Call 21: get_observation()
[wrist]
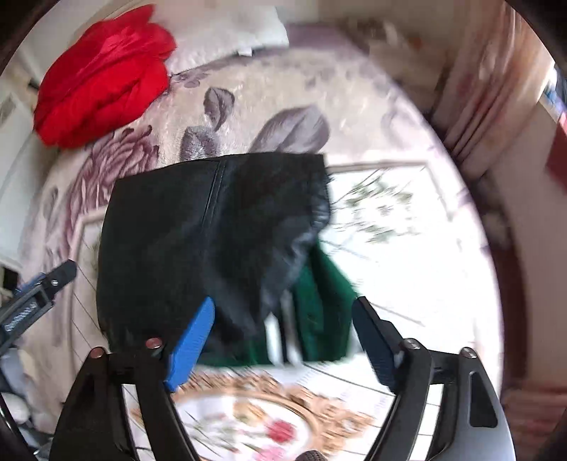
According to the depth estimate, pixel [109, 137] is 61.2 centimeters from the camera.
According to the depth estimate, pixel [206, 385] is 27.6 centimeters from the camera.
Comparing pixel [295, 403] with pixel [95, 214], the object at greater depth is pixel [95, 214].
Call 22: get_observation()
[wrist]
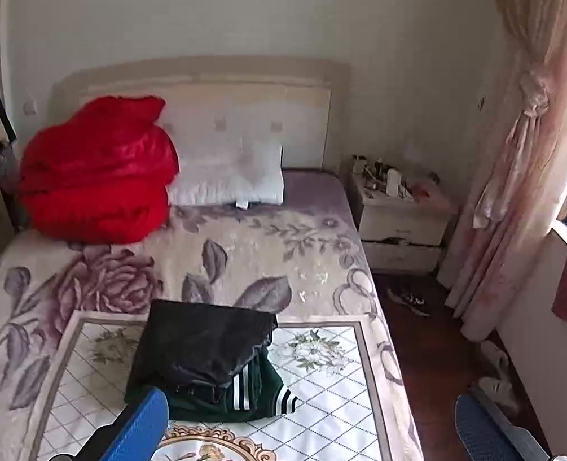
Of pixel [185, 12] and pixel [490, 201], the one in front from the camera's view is pixel [490, 201].
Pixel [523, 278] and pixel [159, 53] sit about 224.9 centimeters from each other.
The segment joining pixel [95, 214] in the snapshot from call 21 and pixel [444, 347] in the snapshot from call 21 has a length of 89.5 centimeters.
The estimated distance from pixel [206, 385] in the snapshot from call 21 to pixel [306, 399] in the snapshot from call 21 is 15.5 centimeters.
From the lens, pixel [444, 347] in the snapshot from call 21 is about 24.5 centimeters away.
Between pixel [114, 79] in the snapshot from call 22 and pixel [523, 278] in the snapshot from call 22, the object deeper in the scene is pixel [114, 79] in the snapshot from call 22.
